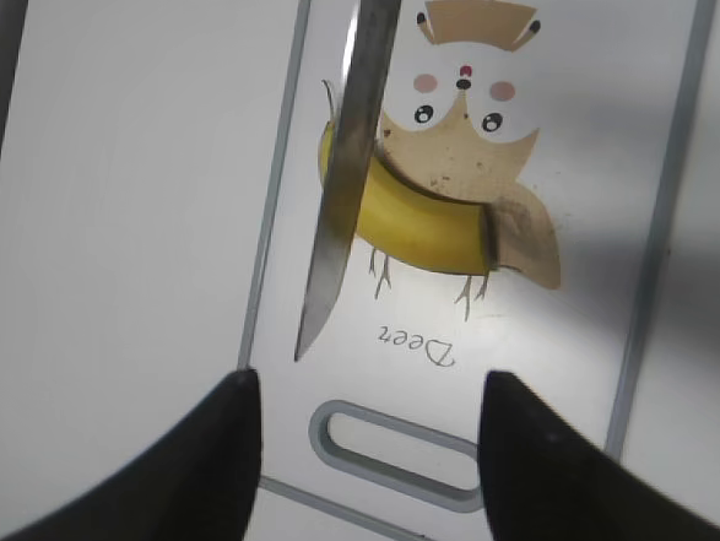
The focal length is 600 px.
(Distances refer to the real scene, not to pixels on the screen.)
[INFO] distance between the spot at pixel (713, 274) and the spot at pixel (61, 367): 0.405 metres
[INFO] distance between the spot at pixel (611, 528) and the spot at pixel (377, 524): 0.299 metres
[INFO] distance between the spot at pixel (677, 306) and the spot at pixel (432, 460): 0.148 metres
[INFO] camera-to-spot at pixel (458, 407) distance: 0.327 metres
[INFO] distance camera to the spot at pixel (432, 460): 0.335 metres
